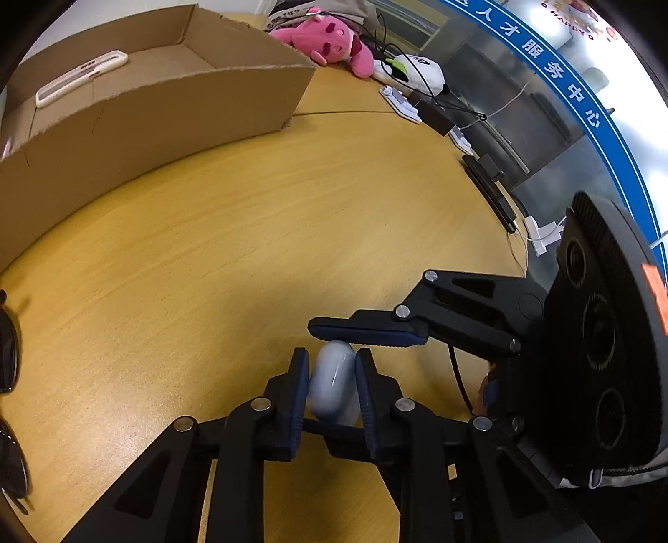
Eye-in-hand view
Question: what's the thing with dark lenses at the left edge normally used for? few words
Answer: shielding eyes from sun

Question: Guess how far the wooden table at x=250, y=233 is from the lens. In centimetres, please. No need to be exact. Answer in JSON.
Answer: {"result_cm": 16}

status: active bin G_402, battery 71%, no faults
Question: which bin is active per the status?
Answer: The active bin is G_402.

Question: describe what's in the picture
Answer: Black gripper fingers are around a small pale rounded object over a wooden table, with an open cardboard box, sunglasses, plush toys and some cables around it.

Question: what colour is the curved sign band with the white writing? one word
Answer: Blue

